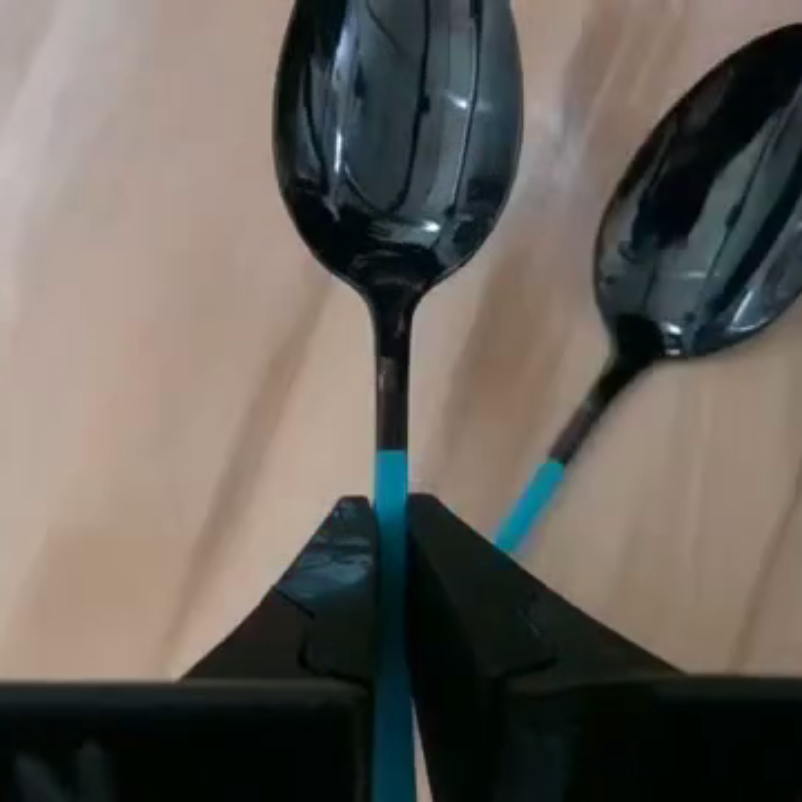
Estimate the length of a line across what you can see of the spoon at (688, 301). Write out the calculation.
Physical span ~ 3.4 cm
Edges: (600, 235), (741, 341)
Span in the image = sqrt((741 - 600)**2 + (341 - 235)**2) = 176 px
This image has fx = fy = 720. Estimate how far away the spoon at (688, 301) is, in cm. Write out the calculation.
Depth = focal length * physical span / span in the image = 720 * 3.4 / 176 = 13.9 cm
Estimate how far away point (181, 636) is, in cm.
17.7
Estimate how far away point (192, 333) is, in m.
0.199
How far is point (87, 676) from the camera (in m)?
0.184
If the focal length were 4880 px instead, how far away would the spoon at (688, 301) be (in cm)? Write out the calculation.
Depth = focal length * physical span / span in the image = 4880 * 3.4 / 176 = 94.3 cm
